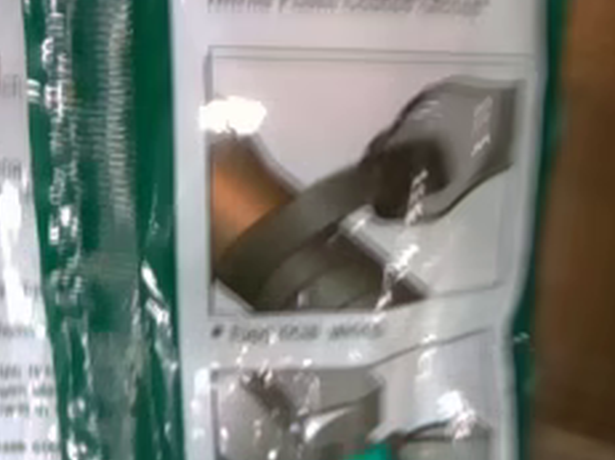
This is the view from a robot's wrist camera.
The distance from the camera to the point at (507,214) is six inches.
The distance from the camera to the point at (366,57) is six inches.
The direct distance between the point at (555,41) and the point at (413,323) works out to two inches.
